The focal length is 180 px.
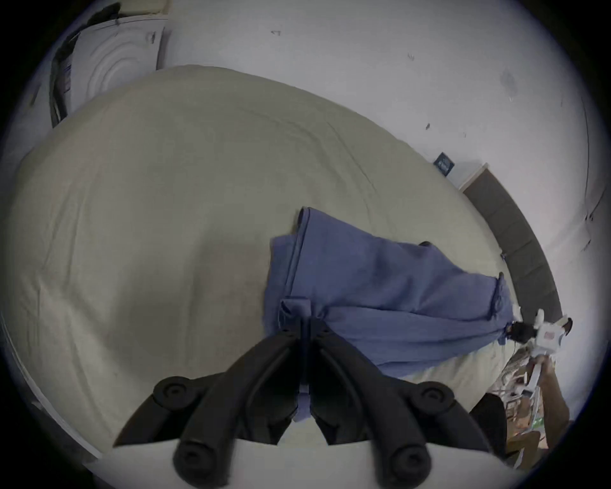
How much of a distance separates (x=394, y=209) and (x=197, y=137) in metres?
0.298

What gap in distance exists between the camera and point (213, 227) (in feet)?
0.436

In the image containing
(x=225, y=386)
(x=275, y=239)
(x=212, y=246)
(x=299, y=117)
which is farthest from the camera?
(x=299, y=117)

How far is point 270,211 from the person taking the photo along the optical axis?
16.4cm

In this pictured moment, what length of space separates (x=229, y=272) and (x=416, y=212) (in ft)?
1.044

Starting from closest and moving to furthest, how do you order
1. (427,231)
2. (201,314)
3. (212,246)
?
(201,314) < (212,246) < (427,231)

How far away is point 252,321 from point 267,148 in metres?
0.209

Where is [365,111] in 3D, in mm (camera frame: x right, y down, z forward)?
(324, -724, 769)

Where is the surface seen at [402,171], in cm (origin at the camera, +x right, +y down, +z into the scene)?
(25.1, -19.2, 40.1)

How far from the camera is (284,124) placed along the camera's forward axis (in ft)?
0.918

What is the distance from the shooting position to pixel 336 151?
28.9 cm

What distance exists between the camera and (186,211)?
0.423 feet

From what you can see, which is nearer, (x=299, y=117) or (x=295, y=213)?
(x=295, y=213)

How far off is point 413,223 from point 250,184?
0.815 ft

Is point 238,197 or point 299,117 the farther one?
point 299,117

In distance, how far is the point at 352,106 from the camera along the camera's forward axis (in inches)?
29.64

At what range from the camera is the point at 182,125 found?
0.597 ft

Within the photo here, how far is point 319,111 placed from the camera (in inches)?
17.27

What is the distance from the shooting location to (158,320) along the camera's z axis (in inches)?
3.45

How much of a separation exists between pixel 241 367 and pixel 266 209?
0.433 feet

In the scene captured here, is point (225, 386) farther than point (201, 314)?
No

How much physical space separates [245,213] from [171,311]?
10.0 cm

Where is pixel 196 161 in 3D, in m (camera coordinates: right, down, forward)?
(-0.118, -0.090, 0.159)
